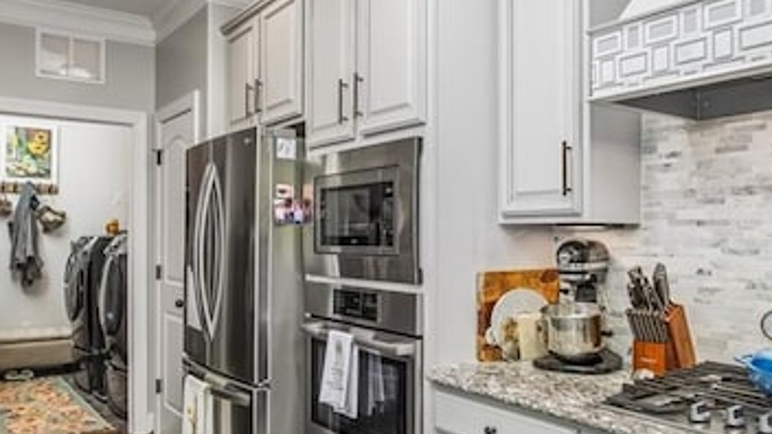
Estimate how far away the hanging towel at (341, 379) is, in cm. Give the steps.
Endpoints: (340, 330), (337, 414)
Real size ≈ 32.4 cm
Size in pixels = √((340 - 337)² + (414 - 330)²) = 84 px
Focal length ≈ 680 px
Depth = focal length · real size / size in pixels = 680 · 32.4 / 84 = 262.3 cm
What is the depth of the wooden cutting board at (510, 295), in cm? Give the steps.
Endpoints: (499, 269), (499, 360)
Real size ≈ 32.3 cm
Size in pixels = 360 - 269 = 91 px
Depth = focal length · real size / size in pixels = 680 · 32.3 / 91 = 241.4 cm
